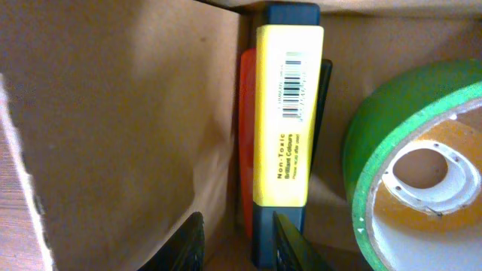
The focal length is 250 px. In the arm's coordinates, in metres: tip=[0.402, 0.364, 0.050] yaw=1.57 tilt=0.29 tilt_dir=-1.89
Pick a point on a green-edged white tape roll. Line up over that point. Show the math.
Green-edged white tape roll: pixel (429, 96)
Going straight down, the gripper lands at: (251, 195)
Gap right in the picture ≈ 0.059 m
Gap up in the picture ≈ 0.050 m
Picture right, in the arm's axes = (cos(yaw), sin(yaw)) = (cos(1.57), sin(1.57)) = (0.001, 1.000)
Picture up, in the arm's axes = (-sin(yaw), cos(yaw)) = (-1.000, 0.001)
Move = gap right * picture right + gap up * picture up = 0.059 * (0.001, 1.000) + 0.050 * (-1.000, 0.001) = (-0.050, 0.059) m
Target = tip + move = (0.402, 0.364) + (-0.050, 0.059) = (0.352, 0.423) m
Distance to move = sqrt((-0.050)^2 + 0.059^2) = 0.077 m
Lined up before moving (within 0.02 m)? 0.077 >= 0.02, so no
